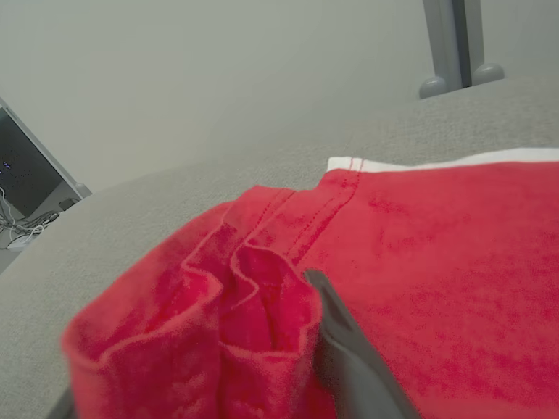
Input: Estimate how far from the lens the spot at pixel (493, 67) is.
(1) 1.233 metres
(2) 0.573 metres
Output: 2
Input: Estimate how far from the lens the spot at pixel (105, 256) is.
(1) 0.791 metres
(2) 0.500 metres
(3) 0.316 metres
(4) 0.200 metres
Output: 3
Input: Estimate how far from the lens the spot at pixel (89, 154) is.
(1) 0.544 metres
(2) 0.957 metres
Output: 2
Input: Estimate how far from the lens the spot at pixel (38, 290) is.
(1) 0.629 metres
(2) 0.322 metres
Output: 2
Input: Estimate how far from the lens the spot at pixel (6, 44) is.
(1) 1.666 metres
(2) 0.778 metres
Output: 2
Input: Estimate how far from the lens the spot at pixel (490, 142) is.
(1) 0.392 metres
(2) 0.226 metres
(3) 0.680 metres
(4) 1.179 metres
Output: 2
